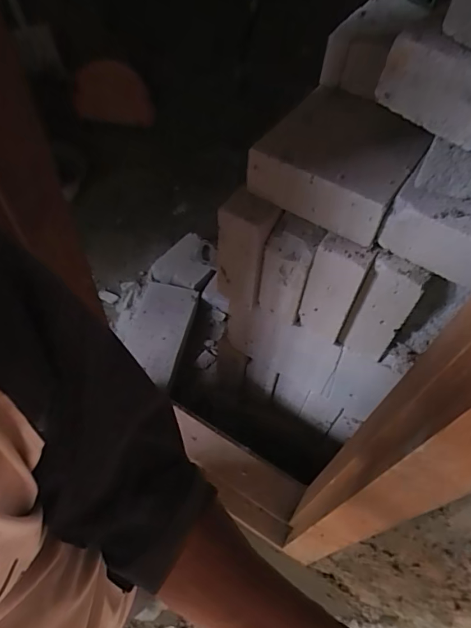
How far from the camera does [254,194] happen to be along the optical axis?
2.034ft

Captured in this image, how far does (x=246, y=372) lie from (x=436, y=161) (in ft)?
1.966

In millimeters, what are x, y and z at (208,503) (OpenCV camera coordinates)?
(-23, 161, 373)

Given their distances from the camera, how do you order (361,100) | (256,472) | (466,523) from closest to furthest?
(466,523), (361,100), (256,472)

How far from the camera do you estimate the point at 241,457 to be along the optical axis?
75.4cm

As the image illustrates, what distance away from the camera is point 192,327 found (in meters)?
1.583

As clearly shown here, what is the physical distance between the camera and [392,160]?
22.40 inches

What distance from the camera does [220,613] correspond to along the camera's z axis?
332 millimetres

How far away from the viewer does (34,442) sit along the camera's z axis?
222 millimetres

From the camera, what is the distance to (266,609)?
331 mm

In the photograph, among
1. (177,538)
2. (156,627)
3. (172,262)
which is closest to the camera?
(177,538)

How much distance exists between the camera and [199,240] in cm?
168.2

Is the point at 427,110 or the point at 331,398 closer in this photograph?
the point at 427,110

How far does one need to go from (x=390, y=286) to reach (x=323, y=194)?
150 mm

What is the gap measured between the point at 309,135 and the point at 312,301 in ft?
0.847

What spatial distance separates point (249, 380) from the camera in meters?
1.039

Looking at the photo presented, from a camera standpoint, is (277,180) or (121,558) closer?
(121,558)

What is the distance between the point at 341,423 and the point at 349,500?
54.8 centimetres

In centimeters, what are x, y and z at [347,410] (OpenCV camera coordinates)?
(22.1, 19.0, 86.7)

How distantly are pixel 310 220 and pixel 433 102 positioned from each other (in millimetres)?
202

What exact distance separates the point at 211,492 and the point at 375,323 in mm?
370

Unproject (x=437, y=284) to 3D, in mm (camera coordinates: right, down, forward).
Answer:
(260, -39, 565)

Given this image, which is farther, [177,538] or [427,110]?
[427,110]
